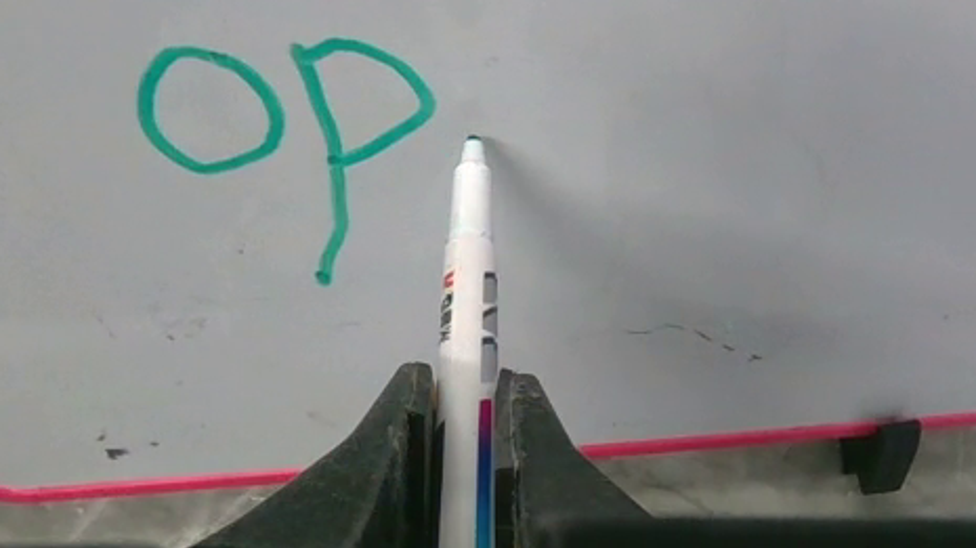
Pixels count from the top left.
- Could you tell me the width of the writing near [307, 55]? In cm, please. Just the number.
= 3.0
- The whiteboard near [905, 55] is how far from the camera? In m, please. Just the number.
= 0.200
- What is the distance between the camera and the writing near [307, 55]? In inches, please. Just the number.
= 7.3
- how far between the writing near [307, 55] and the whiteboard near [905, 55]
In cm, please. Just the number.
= 12.9
